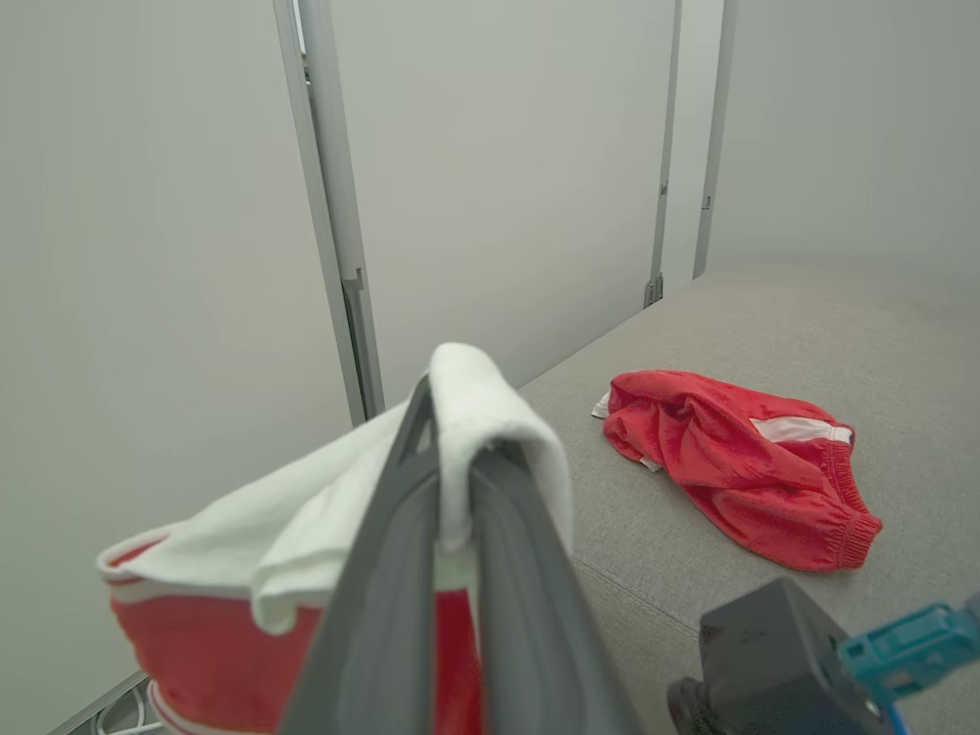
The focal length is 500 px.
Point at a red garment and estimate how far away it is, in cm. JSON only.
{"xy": [733, 460], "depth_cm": 41.0}
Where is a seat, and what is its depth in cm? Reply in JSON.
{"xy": [835, 346], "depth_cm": 70.3}
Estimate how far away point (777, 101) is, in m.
1.23
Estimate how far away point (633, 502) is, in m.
0.46
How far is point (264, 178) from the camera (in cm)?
62.2
